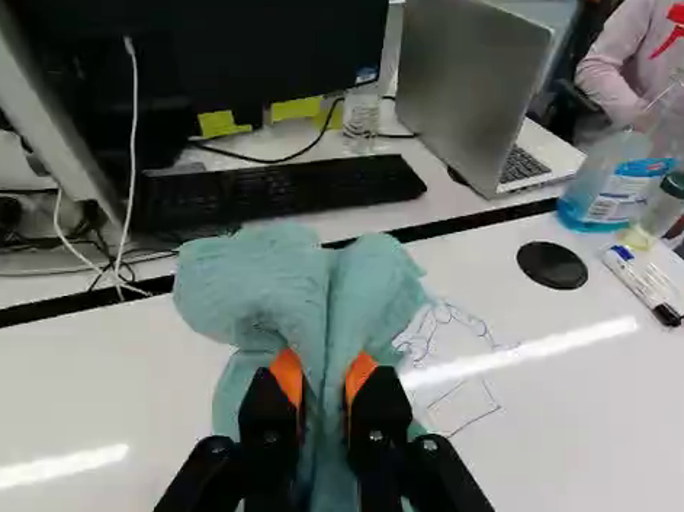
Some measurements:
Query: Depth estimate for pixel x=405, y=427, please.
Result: around 0.115 m
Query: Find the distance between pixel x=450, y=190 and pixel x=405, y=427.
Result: around 0.535 m
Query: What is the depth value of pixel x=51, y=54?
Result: around 0.375 m
